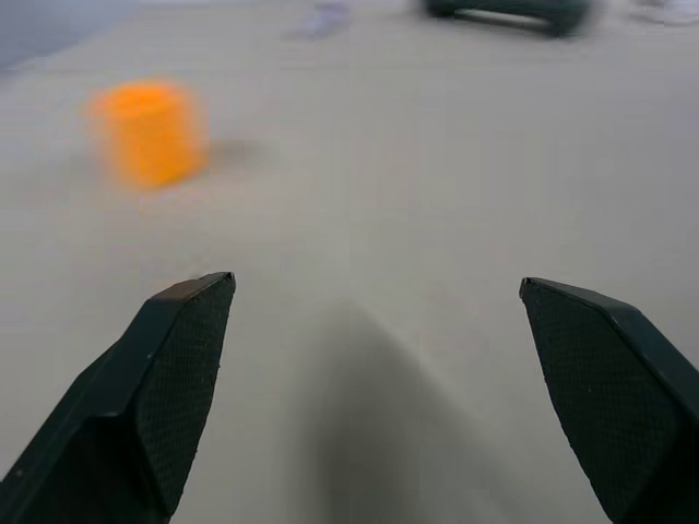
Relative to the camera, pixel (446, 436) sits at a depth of 11.3 cm.
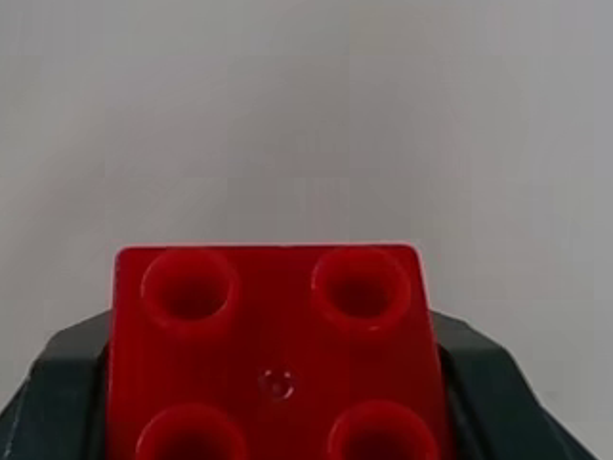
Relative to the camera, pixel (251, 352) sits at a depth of 7.1 cm.
